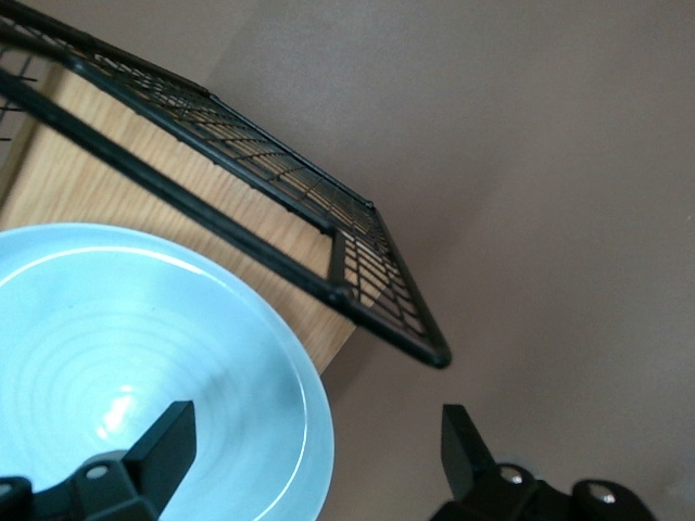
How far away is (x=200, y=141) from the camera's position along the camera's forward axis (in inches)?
4.94

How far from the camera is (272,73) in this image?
11.83 inches

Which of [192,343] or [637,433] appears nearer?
[192,343]

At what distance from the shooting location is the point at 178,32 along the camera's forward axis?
0.293m

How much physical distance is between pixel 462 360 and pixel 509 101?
0.210 metres

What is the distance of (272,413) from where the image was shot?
18.2 cm

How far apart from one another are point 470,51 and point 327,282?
0.279m

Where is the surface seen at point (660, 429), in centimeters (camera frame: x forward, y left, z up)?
(37.8, -28.2, -15.2)

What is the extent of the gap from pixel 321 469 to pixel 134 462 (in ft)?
0.292

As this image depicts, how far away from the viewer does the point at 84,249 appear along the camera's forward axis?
0.531 ft

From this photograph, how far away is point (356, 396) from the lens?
0.368m

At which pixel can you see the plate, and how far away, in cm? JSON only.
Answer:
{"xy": [130, 358], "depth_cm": 17.7}

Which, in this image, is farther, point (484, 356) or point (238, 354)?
point (484, 356)

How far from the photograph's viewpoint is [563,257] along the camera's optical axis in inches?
13.24

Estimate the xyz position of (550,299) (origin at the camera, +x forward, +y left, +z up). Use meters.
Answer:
(0.345, -0.165, -0.030)

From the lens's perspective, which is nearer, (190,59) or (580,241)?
(190,59)

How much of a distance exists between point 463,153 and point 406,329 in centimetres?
25.8

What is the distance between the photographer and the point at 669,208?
327mm
